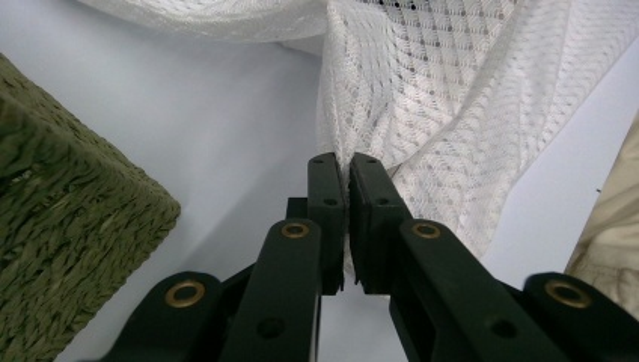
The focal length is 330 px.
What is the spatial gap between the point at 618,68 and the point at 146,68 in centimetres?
26.4

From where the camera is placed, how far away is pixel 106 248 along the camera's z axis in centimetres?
9.9

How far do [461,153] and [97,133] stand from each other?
165 mm

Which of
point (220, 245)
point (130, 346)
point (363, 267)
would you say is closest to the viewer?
point (130, 346)

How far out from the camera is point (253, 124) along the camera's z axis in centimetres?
15.1

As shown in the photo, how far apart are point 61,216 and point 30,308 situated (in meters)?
0.04

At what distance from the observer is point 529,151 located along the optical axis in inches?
6.69

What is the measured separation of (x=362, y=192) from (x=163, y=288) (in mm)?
51

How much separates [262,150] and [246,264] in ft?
0.17

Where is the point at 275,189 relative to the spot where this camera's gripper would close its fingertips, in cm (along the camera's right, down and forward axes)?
(-3.0, 0.2, 3.3)

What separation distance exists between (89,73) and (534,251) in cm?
22.2

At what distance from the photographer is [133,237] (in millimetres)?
109

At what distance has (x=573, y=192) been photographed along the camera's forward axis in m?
0.17

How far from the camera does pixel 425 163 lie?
0.490 feet

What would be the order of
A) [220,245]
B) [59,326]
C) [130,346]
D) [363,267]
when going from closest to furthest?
[130,346], [363,267], [59,326], [220,245]

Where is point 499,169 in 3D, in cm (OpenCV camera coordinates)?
(9.0, -0.6, 16.3)

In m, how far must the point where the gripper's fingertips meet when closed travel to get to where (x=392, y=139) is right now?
0.04

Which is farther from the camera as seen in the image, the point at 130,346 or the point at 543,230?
the point at 543,230

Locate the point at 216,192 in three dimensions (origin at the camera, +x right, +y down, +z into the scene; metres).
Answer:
(-0.044, 0.005, 0.140)

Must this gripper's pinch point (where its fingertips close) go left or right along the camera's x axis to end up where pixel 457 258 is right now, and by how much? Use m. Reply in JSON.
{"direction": "right", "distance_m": 0.018}

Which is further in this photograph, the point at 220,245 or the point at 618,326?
the point at 220,245

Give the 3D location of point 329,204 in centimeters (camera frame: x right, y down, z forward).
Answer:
(0.3, 0.6, 8.6)

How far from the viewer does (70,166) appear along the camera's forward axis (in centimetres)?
6.1

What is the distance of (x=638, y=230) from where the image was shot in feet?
0.80

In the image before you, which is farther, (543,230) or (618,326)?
(543,230)

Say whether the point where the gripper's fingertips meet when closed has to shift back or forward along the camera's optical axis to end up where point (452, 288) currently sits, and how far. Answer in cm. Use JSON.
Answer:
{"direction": "back", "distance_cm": 5.5}

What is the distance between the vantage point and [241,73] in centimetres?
15.7
